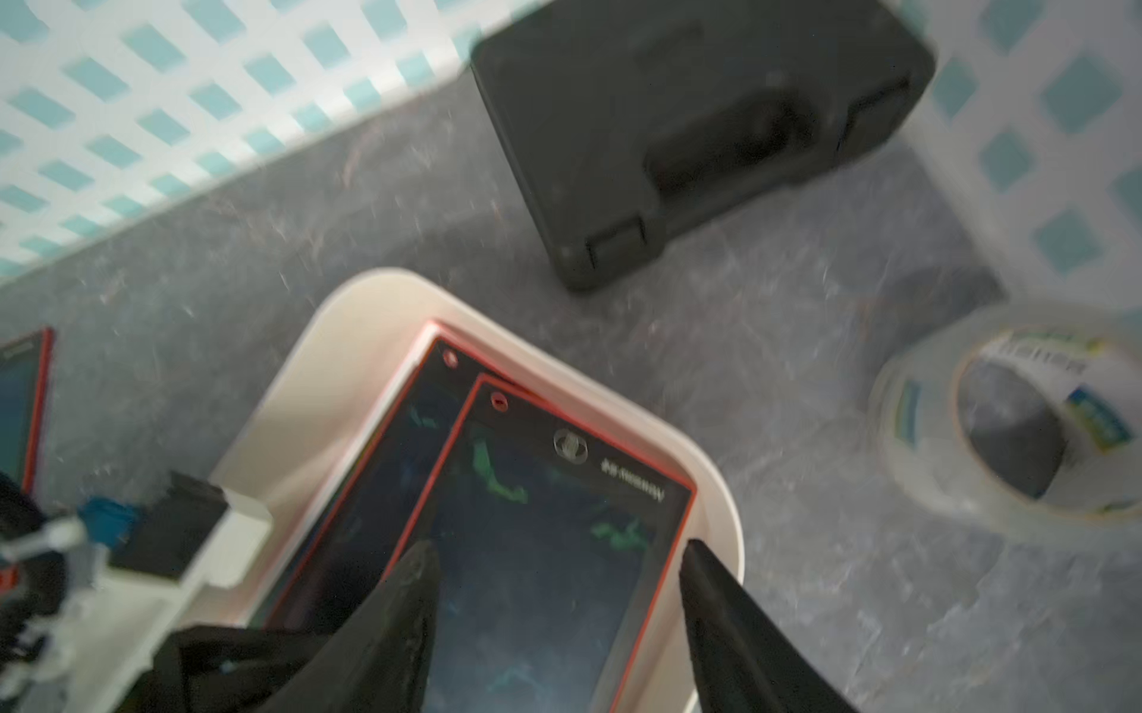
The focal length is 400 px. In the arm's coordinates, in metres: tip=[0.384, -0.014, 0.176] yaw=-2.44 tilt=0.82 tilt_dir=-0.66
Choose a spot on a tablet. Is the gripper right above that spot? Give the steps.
Tablet: at (553, 518)
Spot straight below the gripper: (620, 526)
Gap right in the image ≈ -0.039 m
Gap up in the image ≈ 0.003 m
Image right, in the arm's axes = (cos(yaw), sin(yaw)) = (cos(-2.44), sin(-2.44)) = (-0.764, -0.645)
Image up, in the arm's axes = (-sin(yaw), cos(yaw)) = (0.645, -0.764)
Move = gap right × image right + gap up × image up = -0.039 × (-0.764, -0.645) + 0.003 × (0.645, -0.764) = (0.032, 0.023) m
Goal = tip + move = (0.384, -0.014) + (0.032, 0.023) = (0.416, 0.009) m
Distance to move = √(0.032² + 0.023²) = 0.039 m
Lined up (within 0.02 m)? 0.039 ≥ 0.02, so no
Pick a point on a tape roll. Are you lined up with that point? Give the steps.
Tape roll: at (913, 409)
Spot straight below the gripper: (620, 526)
Gap right in the image ≈ 0.149 m
Gap up in the image ≈ 0.054 m
Image right, in the arm's axes = (cos(yaw), sin(yaw)) = (cos(-2.44), sin(-2.44)) = (-0.764, -0.645)
Image up, in the arm's axes = (-sin(yaw), cos(yaw)) = (0.645, -0.764)
Move = gap right × image right + gap up × image up = 0.149 × (-0.764, -0.645) + 0.054 × (0.645, -0.764) = (-0.079, -0.137) m
Goal = tip + move = (0.384, -0.014) + (-0.079, -0.137) = (0.305, -0.151) m
Distance to move = √((-0.079)² + (-0.137)²) = 0.158 m
Lined up (within 0.02 m)? 0.158 ≥ 0.02, so no
